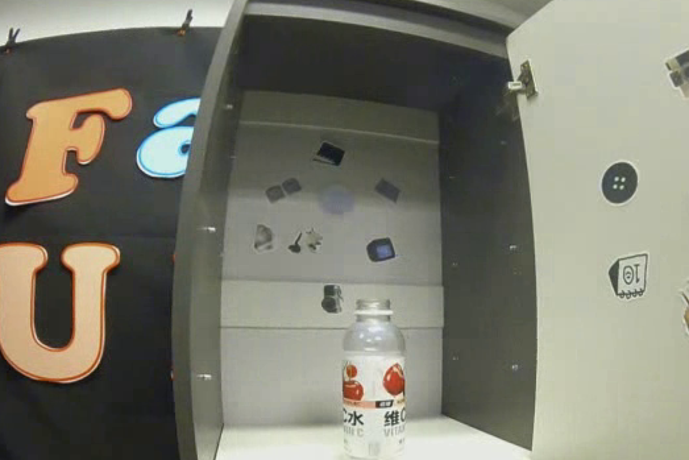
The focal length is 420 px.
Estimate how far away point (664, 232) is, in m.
0.274
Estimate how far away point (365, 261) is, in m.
0.671
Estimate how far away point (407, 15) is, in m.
0.438
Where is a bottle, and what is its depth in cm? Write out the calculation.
Position in the image: (373, 385)
Endpoints: (341, 386), (407, 386)
Size in the image = 407 − 341 = 66 px
Real size ≈ 6.3 cm
Distance from the camera = focal length × real size ÷ size in the image = 420 × 6.3 ÷ 66 = 40.1 cm
